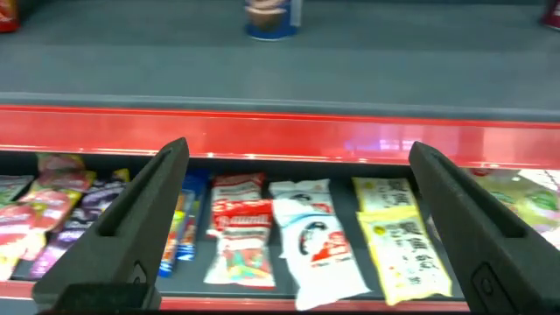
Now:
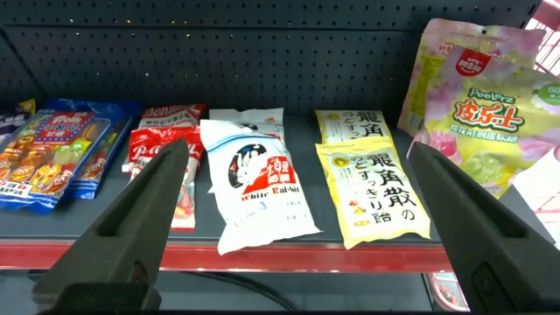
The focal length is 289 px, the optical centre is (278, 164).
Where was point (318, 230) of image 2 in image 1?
[368, 290]
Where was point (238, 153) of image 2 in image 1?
[305, 228]
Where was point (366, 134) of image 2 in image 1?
[396, 203]
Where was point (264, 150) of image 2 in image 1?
[326, 227]
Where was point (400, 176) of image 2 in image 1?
[426, 243]
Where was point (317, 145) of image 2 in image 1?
[359, 213]
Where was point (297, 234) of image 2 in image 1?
[354, 294]
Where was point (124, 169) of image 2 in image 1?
[211, 234]
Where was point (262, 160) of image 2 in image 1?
[324, 235]
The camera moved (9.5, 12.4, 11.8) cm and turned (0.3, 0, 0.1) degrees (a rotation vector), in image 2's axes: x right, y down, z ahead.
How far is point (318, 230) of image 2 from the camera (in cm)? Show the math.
Same point in image 1: (368, 290)
Lens distortion: small
Corrected for the turn = (368, 290) rotated by (-0.3, 0, -0.1) degrees = (368, 292)
Shift in y = 292 − 230 = 62 px
Pixels from centre = 292 − 164 = 128 px
Depth = (focal length × move down − pixels from centre × move ahead) ÷ shift = (289 × 12.4 − 128 × 11.8) ÷ 62 = (3583.6 − 1510.4) ÷ 62 = 2073.2 ÷ 62 = 33.4 cm
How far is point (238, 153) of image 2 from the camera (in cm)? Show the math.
Same point in image 1: (305, 228)
Lens distortion: small
Corrected for the turn = (305, 228) rotated by (-0.3, 0, -0.1) degrees = (305, 230)
Shift in y = 230 − 153 = 77 px
Pixels from centre = 230 − 164 = 66 px
Depth = (focal length × move down − pixels from centre × move ahead) ÷ shift = (289 × 12.4 − 66 × 11.8) ÷ 77 = (3583.6 − 778.8) ÷ 77 = 2804.8 ÷ 77 = 36.4 cm
